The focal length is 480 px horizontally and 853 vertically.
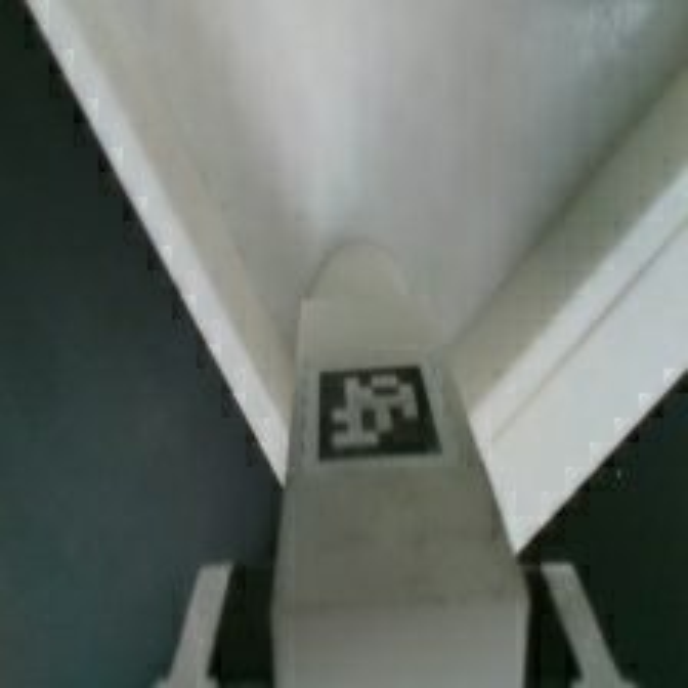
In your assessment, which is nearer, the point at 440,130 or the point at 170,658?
the point at 440,130

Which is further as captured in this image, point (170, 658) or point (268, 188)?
point (170, 658)

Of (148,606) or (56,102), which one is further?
(148,606)

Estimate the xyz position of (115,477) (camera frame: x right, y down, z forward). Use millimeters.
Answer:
(-73, 24, 152)

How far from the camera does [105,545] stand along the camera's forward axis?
0.514ft

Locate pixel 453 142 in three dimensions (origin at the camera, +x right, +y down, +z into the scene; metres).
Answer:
(0.029, -0.030, 0.134)

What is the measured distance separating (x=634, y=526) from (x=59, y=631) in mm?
195

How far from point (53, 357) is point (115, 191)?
3.5 centimetres

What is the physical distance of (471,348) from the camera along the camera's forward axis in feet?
0.454

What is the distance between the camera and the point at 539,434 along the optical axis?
125mm

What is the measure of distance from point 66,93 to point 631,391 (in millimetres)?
152

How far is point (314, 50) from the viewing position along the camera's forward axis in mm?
127

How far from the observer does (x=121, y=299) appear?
0.459 feet

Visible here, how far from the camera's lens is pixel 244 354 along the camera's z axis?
115 millimetres

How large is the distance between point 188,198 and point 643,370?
0.116m

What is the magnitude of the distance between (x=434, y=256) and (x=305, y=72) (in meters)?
0.046

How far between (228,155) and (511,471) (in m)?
0.089

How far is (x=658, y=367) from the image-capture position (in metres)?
0.122

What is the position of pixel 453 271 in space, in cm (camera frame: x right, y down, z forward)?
(3.0, -1.1, 14.1)

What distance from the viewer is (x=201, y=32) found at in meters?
0.125

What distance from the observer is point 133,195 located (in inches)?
4.18
